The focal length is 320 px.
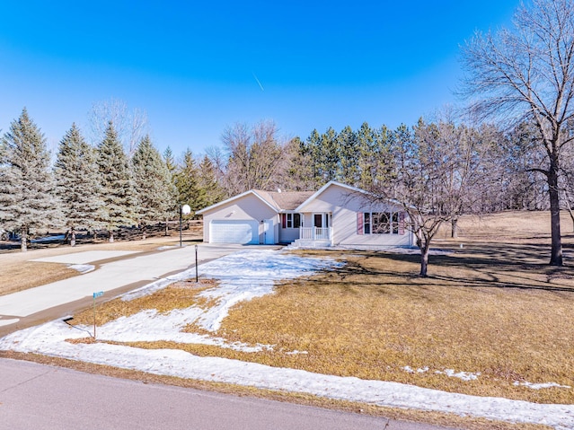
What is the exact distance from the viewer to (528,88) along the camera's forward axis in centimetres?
1413

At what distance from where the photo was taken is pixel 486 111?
14.7 metres

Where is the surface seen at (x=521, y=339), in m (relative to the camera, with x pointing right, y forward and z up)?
(4.62, 6.38, -2.46)

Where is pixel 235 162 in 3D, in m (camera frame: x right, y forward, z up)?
(-6.54, 41.54, 6.67)

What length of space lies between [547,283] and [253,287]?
9732mm

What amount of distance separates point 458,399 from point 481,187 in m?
10.6

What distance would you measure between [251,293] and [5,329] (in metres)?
5.97

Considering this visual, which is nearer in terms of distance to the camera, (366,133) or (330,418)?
(330,418)

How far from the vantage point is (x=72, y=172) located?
26.4 meters

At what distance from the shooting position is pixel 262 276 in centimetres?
1220

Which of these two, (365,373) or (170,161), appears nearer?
(365,373)

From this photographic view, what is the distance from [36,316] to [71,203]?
2122 cm

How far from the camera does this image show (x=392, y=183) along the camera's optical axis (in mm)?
11869

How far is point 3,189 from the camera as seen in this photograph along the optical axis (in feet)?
73.9

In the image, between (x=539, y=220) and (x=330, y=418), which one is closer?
(x=330, y=418)

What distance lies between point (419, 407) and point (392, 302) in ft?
16.0

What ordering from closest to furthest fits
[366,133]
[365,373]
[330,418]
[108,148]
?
[330,418] < [365,373] < [108,148] < [366,133]

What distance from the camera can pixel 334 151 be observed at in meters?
45.3

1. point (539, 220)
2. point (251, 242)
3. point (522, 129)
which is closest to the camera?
point (522, 129)

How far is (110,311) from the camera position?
8.95 m

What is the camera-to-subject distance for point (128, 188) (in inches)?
1183

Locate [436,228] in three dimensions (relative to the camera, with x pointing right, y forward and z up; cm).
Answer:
(535, 1162, -48)

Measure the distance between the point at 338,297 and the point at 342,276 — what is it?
2.77 meters
